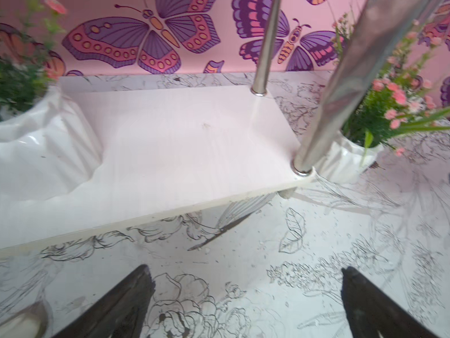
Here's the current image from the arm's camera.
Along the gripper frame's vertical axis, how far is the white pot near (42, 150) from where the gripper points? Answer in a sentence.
In the eye-in-hand camera, the up/down gap between the gripper's aim and the white pot near (42, 150) is 3.1 cm up.
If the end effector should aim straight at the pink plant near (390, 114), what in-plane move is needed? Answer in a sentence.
Along its own axes, the gripper should go toward the pink plant near (390, 114) by 15.8 cm to the right and 4.1 cm up.
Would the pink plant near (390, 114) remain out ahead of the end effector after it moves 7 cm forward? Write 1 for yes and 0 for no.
1
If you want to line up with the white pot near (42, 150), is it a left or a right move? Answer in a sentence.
Compared with the jaws, the white pot near (42, 150) is off to the left.
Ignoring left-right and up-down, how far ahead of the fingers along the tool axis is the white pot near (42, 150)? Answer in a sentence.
The along-axis distance from the fingertips to the white pot near (42, 150) works out to 7.7 cm.
